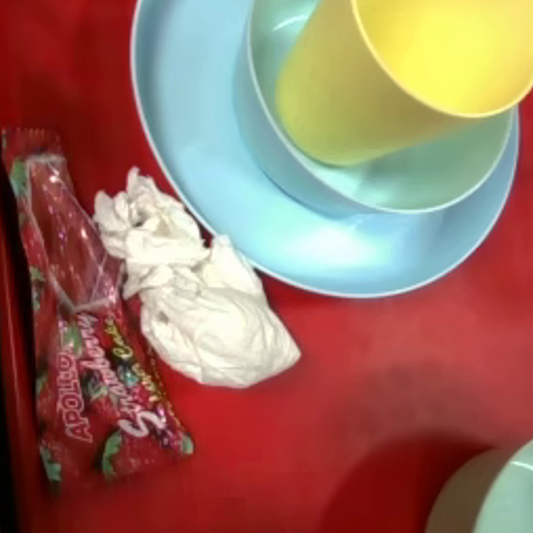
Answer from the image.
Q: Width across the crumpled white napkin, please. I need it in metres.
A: 0.042m
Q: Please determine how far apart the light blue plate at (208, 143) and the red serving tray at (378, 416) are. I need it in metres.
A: 0.137m
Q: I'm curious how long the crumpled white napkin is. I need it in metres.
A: 0.087m
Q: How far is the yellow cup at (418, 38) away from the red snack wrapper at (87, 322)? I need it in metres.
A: 0.159m
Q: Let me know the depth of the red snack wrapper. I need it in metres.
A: 0.253m
